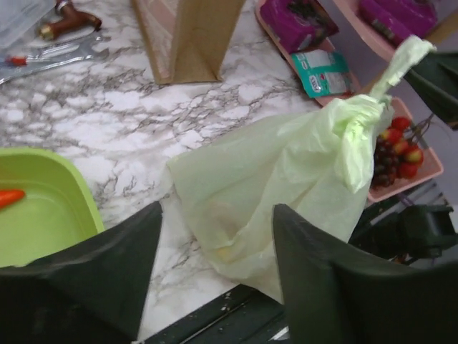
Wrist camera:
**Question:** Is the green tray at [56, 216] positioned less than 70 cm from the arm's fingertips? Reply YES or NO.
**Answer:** YES

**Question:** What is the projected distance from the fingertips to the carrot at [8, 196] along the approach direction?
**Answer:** Roughly 0.119 m ahead of the tips.

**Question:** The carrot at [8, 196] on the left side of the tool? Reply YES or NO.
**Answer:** YES

